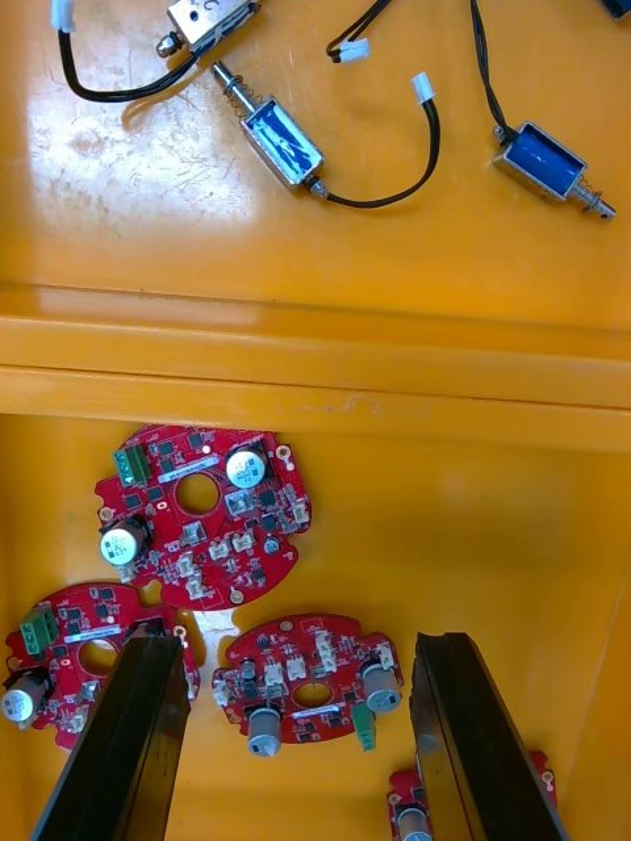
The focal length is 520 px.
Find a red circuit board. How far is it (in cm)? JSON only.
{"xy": [266, 518], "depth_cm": 22.8}
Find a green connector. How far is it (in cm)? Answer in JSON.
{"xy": [40, 628], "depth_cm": 24.2}
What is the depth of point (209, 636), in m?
0.25
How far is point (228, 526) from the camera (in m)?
0.23
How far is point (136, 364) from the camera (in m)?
0.16
